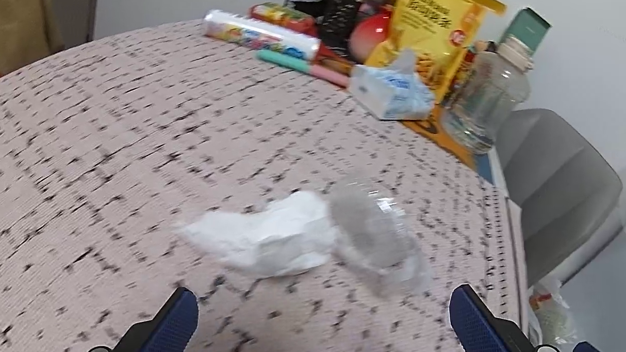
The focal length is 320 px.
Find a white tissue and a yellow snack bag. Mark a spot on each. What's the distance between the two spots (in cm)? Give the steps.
White tissue: at (289, 239), depth ≈ 16.6 cm
Yellow snack bag: at (438, 15), depth ≈ 53.5 cm
Difference in the image plane ≈ 47.1 cm
Depth difference = 53.5 - 16.6 = 36.9 cm
Straight-line distance = sqrt(difference in the image plane^2 + depth difference^2) = sqrt(47.1^2 + 36.9^2) = 59.8 cm
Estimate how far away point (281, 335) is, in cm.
18.3
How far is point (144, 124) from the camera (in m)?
0.265
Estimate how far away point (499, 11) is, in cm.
46.2
